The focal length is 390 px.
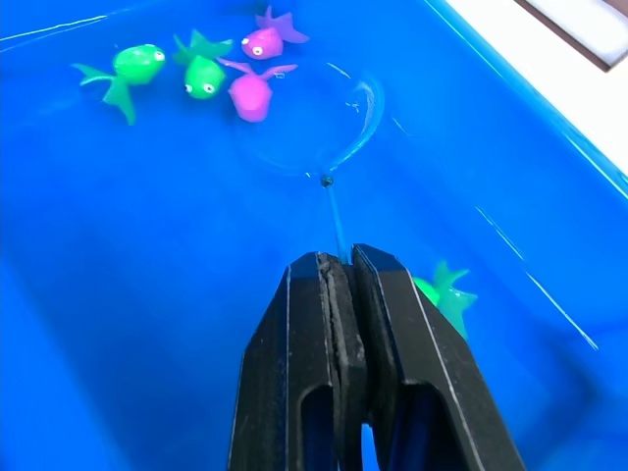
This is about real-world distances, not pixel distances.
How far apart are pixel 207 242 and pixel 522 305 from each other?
0.463 feet

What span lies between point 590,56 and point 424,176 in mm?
206

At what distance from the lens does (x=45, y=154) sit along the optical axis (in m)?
0.16

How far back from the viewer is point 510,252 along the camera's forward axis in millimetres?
174

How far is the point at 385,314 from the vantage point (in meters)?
0.07

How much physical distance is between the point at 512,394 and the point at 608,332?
47 mm

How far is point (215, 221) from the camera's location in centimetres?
16.0

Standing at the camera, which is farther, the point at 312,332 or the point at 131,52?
the point at 131,52

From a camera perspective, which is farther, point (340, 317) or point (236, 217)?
point (236, 217)

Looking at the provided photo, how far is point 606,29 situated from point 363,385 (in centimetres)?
36.4

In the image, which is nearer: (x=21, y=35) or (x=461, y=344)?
(x=461, y=344)

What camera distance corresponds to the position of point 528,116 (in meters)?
0.14

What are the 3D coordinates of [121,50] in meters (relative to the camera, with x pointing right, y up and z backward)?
(-0.087, 0.082, -0.171)

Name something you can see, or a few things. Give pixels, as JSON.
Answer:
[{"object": "net", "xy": [326, 179]}]

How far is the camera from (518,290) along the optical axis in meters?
0.17

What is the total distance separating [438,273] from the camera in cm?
17.0

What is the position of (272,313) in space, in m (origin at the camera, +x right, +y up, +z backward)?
(-0.007, -0.014, -0.068)

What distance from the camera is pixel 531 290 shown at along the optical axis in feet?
0.56
